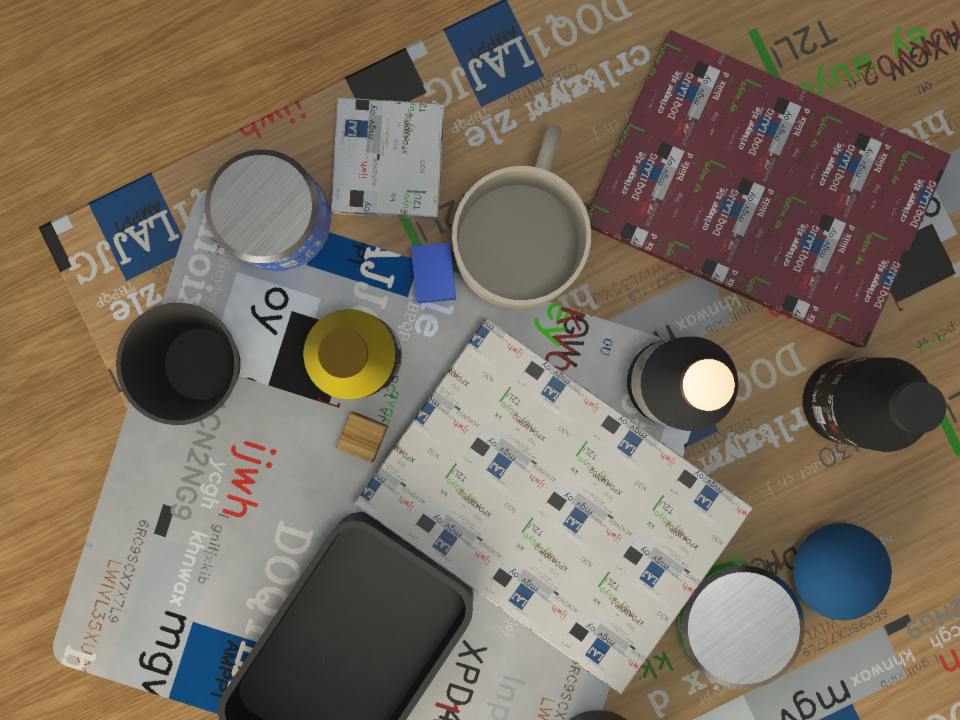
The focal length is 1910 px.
Question: How far does the camera sit from the can at (267, 210), in m?
Answer: 1.23 metres

Question: Estimate the camera's range to the box at (553, 505). Report lengths in m.
Answer: 1.29 metres

Question: how far away is the spot at (946, 190) from the box at (553, 505)
Report lengths in m.
Answer: 0.36 metres

Question: Checking: how far is the bottle at (872, 403) from my camera right now, in m?
Answer: 1.17 metres

